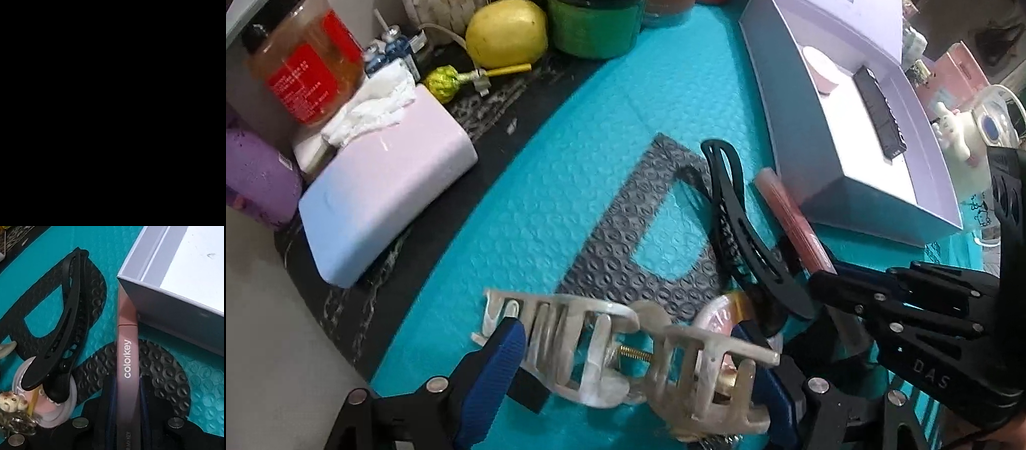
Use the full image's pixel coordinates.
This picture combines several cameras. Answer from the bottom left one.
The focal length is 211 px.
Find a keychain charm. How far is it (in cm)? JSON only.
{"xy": [9, 400], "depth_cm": 12.6}
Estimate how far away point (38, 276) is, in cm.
19.1
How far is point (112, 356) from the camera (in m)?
0.146
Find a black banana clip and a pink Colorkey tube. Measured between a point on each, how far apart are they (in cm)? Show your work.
Black banana clip: pixel (67, 318), depth ~ 14.5 cm
Pink Colorkey tube: pixel (129, 362), depth ~ 12.0 cm
Gap across the image ~ 5.1 cm
Depth gap = 14.5 - 12.0 = 2.5 cm
Distance = sqrt(gap across the image**2 + depth gap**2) = sqrt(5.1**2 + 2.5**2) = 5.7 cm
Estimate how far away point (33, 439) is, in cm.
7.0
